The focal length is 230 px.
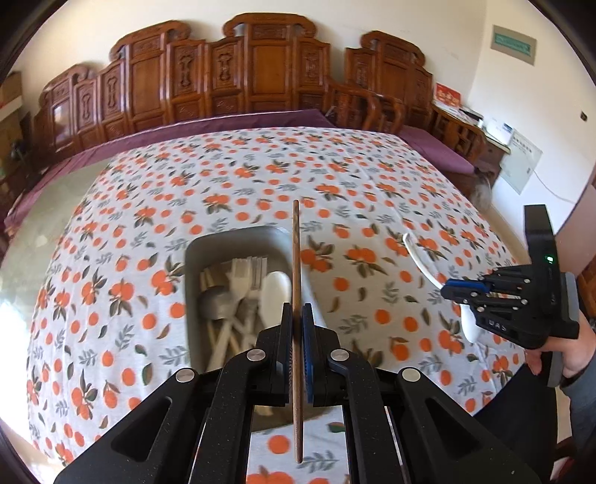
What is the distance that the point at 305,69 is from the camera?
0.993 meters

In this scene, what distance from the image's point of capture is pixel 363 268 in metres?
0.310

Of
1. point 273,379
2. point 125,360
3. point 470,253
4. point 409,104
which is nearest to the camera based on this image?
point 273,379

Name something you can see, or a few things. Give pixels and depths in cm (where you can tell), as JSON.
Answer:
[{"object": "white spoon", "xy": [275, 294], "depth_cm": 25.0}, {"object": "table", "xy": [157, 194], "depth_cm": 38.4}, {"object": "brown wooden chopstick", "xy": [295, 261]}, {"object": "grey metal spoon", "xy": [218, 301], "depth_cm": 25.0}, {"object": "grey bin", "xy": [193, 261], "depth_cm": 24.8}]

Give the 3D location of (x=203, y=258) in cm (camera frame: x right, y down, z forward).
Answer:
(-11.6, 0.6, 26.6)

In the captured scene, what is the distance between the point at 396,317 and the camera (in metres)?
0.263

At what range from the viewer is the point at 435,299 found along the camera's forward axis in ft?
0.930

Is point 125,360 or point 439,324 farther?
point 439,324

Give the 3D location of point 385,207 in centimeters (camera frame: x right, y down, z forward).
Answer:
(16.7, -8.7, 40.9)

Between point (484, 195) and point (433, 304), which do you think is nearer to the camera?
point (433, 304)

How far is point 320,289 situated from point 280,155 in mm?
362

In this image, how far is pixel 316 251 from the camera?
1.059 feet

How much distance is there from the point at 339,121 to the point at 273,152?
27.22 inches

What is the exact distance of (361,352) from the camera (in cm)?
23.2

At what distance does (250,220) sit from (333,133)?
47.7 centimetres

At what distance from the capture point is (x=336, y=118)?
3.353 ft

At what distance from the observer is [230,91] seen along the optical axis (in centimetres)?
98.5

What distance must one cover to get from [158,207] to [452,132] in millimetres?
1617
